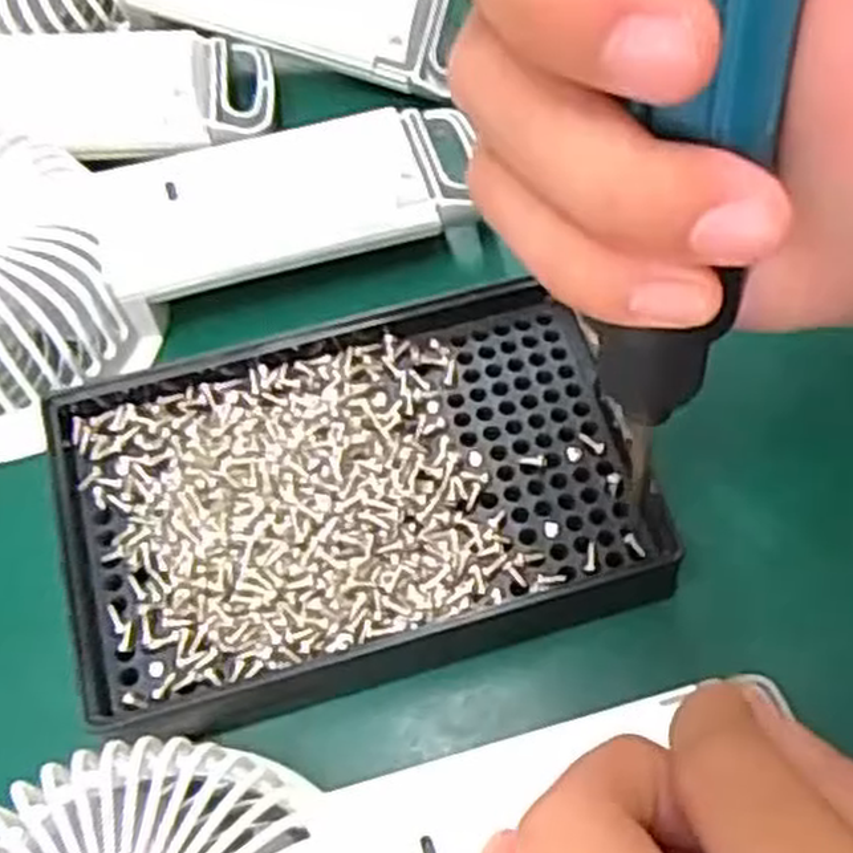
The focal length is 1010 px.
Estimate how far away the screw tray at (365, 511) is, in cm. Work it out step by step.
Edges: (75, 663), (671, 514)
True size ≈ 15.2 cm
Size in the image = √((671 − 75)² + (663 − 514)²) = 614 px
Distance from the camera = focal length × true size / size in the image = 1010 × 15.2 / 614 = 25.0 cm
